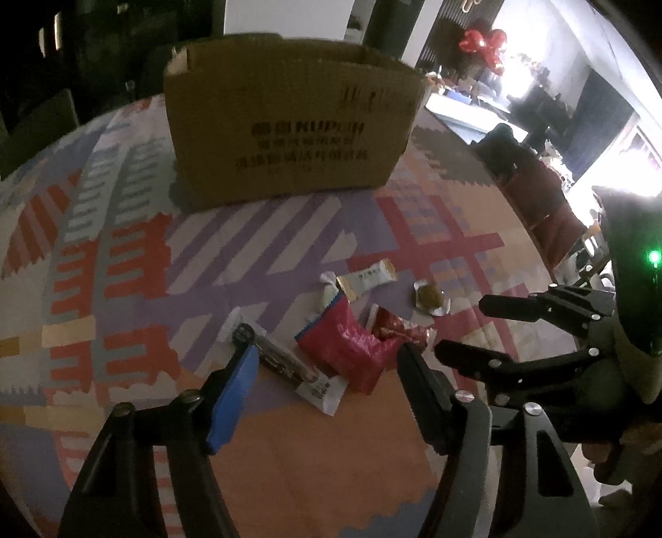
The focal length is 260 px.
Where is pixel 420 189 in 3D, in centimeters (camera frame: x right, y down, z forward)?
(12.8, -12.8, 32.2)

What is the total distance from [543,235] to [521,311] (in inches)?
17.24

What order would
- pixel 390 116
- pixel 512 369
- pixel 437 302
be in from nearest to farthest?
1. pixel 512 369
2. pixel 390 116
3. pixel 437 302

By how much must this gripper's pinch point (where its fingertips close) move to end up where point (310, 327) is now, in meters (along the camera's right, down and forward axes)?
(-0.014, 0.002, 0.070)

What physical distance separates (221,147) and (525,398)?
0.260 m

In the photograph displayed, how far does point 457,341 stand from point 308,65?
0.918ft

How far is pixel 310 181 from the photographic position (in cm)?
25.1

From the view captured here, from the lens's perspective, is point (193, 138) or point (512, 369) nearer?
point (512, 369)

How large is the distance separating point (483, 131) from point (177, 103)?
3211 mm

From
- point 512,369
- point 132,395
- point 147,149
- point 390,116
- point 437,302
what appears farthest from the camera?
point 147,149

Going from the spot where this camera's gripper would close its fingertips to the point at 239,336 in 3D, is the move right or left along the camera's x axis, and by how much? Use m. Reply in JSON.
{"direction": "left", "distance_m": 0.066}

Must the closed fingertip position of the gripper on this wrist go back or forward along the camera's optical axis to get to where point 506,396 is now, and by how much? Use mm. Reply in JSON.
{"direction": "back", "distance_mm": 45}

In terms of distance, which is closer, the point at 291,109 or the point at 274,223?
the point at 291,109

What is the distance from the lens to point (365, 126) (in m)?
0.202

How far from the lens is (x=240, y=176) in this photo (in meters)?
0.213

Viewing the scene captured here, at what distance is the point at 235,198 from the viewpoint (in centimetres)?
23.8

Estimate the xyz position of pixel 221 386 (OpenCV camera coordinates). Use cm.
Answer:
(-3.9, 3.8, 8.1)

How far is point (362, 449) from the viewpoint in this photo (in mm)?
172

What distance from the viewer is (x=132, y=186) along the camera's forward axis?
0.236m

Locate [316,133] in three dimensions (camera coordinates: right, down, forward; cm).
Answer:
(-1.0, -13.0, 19.7)

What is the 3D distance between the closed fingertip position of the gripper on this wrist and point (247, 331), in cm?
8.0

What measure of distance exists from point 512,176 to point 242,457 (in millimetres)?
746

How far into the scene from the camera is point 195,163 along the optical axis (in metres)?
0.181

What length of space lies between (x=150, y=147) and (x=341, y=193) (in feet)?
0.974

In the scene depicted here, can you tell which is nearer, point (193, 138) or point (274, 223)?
point (193, 138)

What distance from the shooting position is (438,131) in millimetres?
439

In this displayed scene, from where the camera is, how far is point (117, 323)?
17.2 cm
